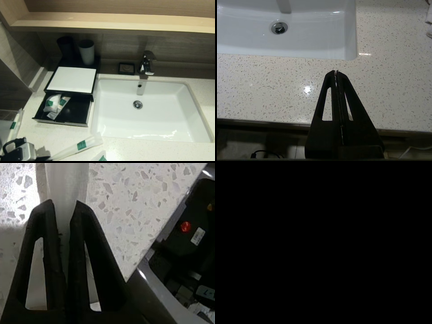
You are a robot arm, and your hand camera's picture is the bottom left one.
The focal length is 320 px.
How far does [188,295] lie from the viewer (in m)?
0.881

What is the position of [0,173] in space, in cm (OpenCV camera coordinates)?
(-4.8, -3.2, 13.9)

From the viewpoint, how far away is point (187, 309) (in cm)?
86.8

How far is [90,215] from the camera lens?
11.7cm

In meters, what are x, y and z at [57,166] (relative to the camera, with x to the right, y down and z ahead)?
(-0.019, -0.030, 0.123)

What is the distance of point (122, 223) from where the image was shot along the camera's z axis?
0.512 feet

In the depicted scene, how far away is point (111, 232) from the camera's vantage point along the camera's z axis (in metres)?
0.155

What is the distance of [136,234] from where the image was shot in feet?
0.518

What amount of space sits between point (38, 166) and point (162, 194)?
0.197 ft

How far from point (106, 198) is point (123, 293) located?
0.235ft

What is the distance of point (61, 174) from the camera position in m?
0.123

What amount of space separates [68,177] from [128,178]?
0.042m

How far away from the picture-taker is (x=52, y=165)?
0.407 feet

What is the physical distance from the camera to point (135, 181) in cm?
15.7

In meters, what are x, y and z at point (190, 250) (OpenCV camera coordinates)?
(0.200, 0.015, 0.879)
